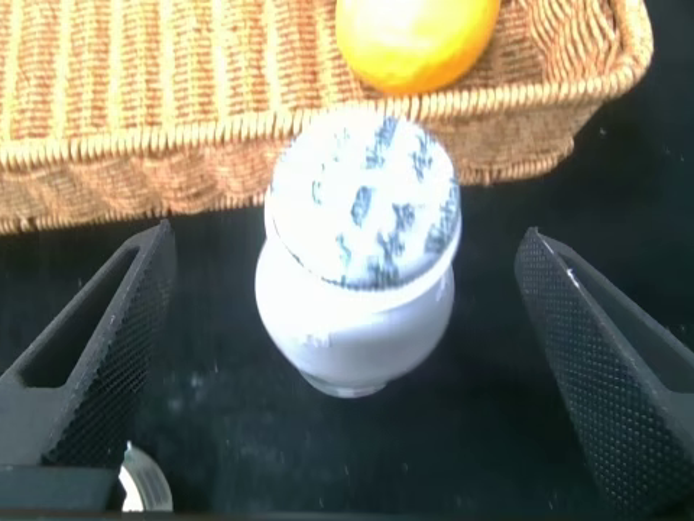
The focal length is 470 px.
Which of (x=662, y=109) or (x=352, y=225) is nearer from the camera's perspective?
(x=352, y=225)

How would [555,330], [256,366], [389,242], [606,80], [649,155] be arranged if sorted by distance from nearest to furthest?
[389,242]
[555,330]
[606,80]
[256,366]
[649,155]

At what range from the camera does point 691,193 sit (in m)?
0.229

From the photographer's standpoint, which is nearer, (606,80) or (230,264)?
(606,80)

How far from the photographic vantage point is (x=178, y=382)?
20.0 cm

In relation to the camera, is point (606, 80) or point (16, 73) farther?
point (16, 73)

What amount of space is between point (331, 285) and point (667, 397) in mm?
58

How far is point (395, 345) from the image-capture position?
105mm

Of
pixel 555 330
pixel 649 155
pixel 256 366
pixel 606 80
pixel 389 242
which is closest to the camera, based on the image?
pixel 389 242

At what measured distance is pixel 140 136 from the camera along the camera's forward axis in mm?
162

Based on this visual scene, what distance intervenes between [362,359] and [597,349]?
0.154 ft

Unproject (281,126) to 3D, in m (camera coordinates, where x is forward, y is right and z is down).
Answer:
(0.165, -0.023, -0.047)

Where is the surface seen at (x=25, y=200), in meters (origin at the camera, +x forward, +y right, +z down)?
(0.192, -0.139, -0.026)

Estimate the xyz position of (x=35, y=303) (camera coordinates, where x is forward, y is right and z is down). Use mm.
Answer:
(209, -147, 20)

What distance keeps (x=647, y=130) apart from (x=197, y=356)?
239 mm

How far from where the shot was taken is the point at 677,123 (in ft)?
0.788

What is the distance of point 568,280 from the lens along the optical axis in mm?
105

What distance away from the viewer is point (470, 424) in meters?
0.198

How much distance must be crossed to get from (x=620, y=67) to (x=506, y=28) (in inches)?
3.34

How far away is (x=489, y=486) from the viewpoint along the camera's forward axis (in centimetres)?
19.1

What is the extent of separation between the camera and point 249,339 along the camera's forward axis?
20.6 centimetres

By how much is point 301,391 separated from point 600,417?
0.424 ft

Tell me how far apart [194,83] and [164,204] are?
2.90 inches
